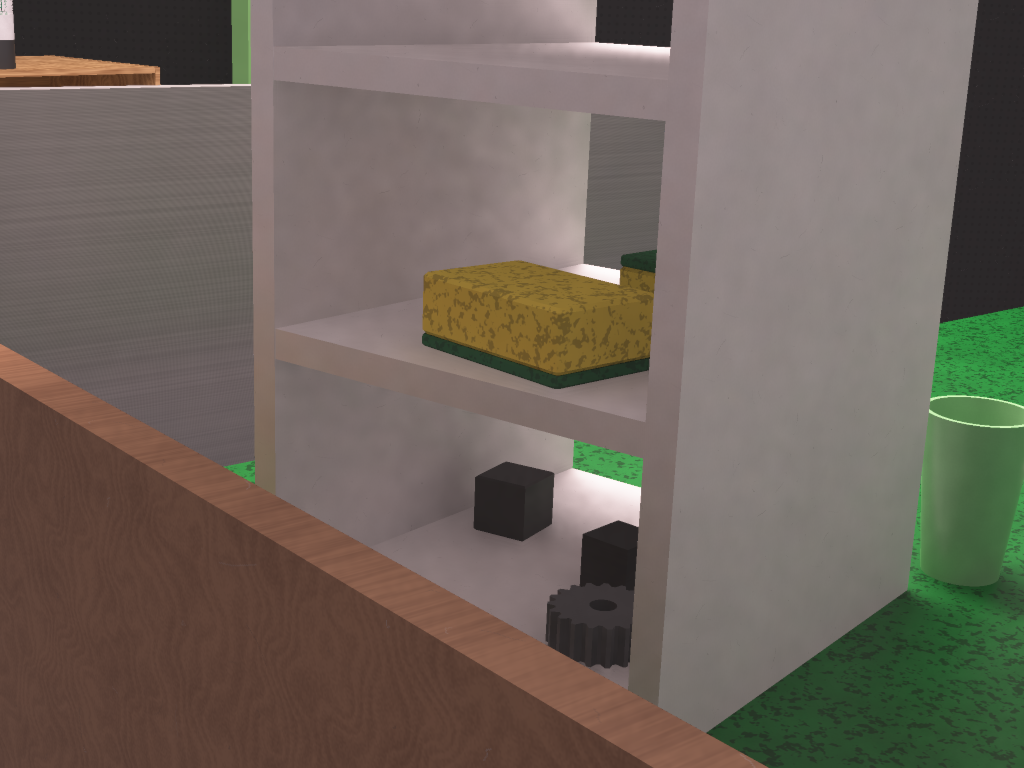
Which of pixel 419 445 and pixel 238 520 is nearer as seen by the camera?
pixel 238 520

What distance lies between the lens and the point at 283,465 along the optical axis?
2.496 feet

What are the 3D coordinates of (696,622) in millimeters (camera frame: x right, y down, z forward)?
(81, 105, 640)

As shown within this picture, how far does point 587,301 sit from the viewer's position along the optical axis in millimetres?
654

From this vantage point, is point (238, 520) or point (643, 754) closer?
point (643, 754)

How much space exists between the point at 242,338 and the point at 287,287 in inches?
19.59

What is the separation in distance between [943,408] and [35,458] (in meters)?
0.541

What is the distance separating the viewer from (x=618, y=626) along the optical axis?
0.692 m

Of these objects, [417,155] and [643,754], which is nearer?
[643,754]

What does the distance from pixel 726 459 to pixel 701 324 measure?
0.236 feet

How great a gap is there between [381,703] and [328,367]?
348mm

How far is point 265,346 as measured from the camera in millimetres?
743

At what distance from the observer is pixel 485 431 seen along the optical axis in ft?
2.929

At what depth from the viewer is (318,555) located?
1.346 feet

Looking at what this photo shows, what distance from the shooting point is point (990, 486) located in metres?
0.824

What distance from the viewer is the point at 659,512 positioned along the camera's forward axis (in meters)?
0.607

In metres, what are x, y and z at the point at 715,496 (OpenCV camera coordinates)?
(0.089, 0.049, 0.630)
